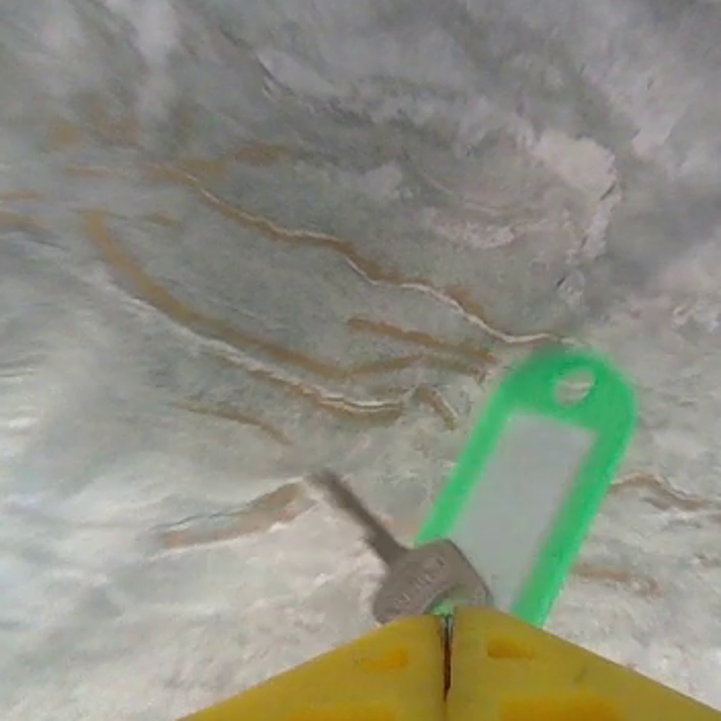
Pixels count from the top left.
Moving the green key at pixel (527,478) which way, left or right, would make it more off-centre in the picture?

right

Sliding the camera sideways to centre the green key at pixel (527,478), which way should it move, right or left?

right

